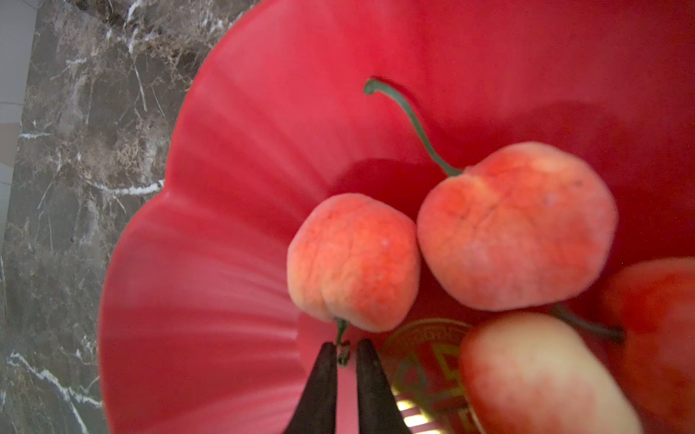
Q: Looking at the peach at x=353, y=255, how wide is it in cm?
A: That'd be about 3.9 cm.
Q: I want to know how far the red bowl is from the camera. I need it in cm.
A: The red bowl sits about 5.5 cm away.
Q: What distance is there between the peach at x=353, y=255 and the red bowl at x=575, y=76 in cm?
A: roughly 6.5 cm
